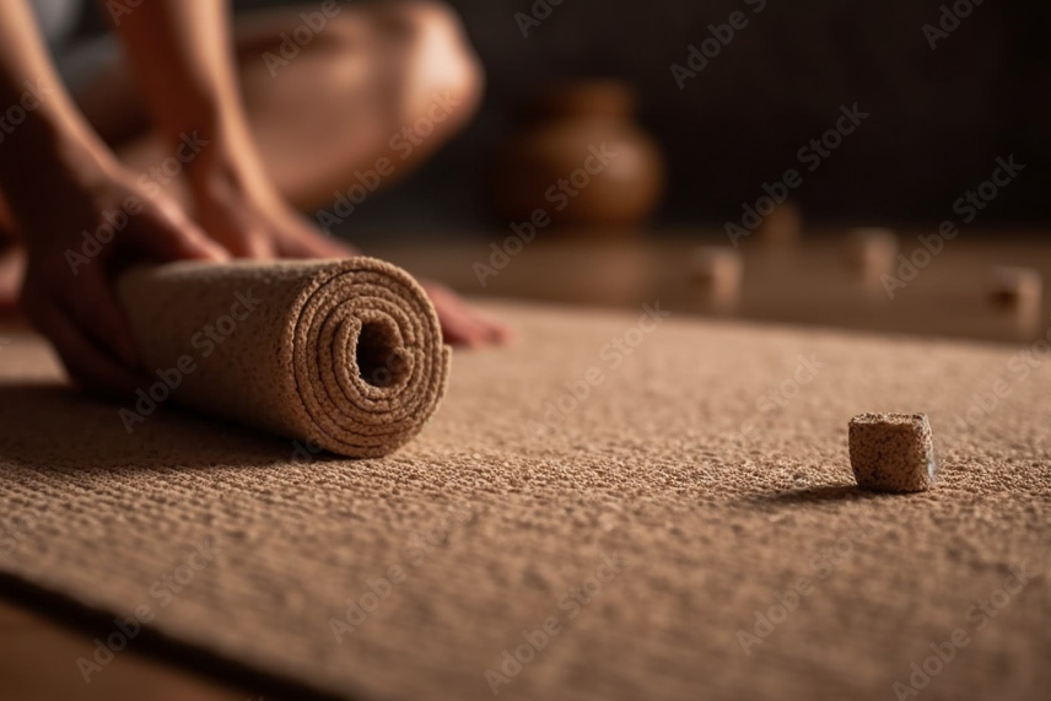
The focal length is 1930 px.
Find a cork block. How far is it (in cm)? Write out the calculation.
Location: (891, 452)
Endpoints: (847, 430), (936, 473)
Apparent size = sqrt((936 - 847)^2 + (473 - 430)^2) = 99 px
Physical size ≈ 4.9 cm
Depth = focal length * physical size / apparent size = 1930 * 4.9 / 99 = 95.5 cm
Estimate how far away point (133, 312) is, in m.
1.173
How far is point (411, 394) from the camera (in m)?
1.051
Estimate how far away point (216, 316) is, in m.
1.089
